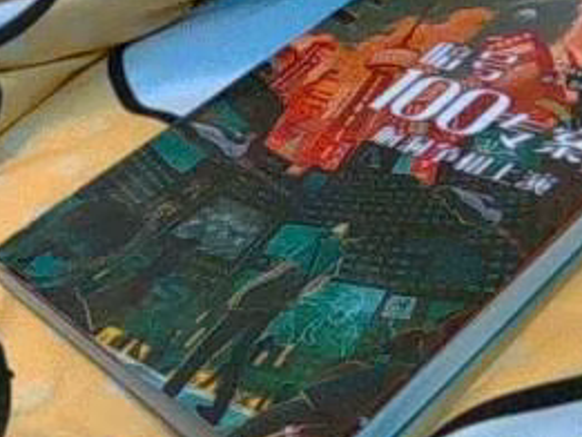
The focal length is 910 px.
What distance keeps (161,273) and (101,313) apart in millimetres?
22

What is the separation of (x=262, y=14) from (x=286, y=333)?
6.73 inches

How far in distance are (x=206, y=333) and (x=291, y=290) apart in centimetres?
2.6

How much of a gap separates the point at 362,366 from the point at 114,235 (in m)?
0.10

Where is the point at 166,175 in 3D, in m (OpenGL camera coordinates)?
(-0.042, 0.014, -0.301)

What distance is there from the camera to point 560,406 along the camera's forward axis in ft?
0.69

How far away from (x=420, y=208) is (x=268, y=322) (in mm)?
57

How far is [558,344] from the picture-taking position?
0.735ft

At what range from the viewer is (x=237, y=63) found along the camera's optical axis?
346 mm

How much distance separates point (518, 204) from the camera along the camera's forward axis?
0.26m

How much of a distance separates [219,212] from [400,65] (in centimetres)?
8.8

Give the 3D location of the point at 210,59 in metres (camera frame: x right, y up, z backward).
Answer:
(-0.031, 0.060, -0.350)

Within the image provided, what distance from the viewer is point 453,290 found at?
0.23 meters

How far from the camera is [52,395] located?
24.6 centimetres

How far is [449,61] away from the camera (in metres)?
0.32

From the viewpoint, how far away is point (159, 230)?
28.0 centimetres

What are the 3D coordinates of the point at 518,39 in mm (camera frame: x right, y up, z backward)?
(76, 60, -316)

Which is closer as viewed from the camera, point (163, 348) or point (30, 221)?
point (163, 348)

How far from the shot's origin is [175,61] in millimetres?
351
